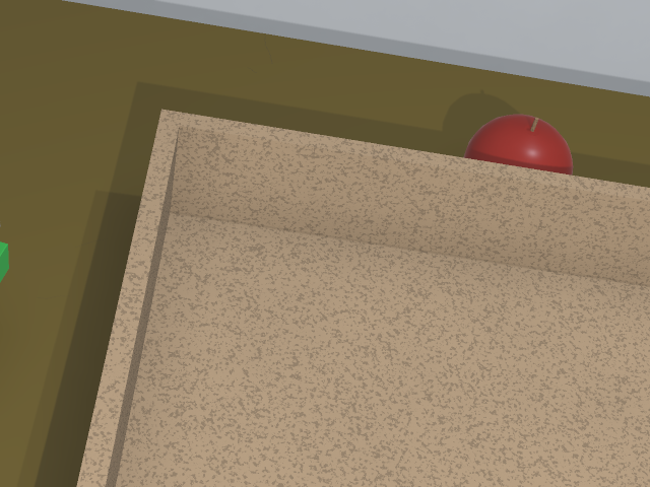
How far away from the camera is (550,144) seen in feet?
2.45

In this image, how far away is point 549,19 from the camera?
1.06m

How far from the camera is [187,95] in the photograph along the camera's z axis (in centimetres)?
81.9

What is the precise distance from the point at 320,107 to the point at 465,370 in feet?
0.80

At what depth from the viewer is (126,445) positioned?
612 mm

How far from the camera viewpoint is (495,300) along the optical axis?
0.73 m

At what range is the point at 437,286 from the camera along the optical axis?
730mm

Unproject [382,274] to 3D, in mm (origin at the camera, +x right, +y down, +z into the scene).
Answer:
(36, 19, 729)

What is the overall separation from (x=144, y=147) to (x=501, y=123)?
0.778 feet

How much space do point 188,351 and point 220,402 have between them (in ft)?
0.13

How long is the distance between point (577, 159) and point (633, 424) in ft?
0.77

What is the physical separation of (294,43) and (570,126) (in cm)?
21.8

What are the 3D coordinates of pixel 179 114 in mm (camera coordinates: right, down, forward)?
(-87, -77, 691)

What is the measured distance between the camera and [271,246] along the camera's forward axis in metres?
0.73

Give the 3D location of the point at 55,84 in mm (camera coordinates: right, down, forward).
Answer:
(-187, -110, 803)

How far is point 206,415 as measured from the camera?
0.63 meters

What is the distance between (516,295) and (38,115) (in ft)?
1.11

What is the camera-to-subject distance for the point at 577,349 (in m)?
0.71
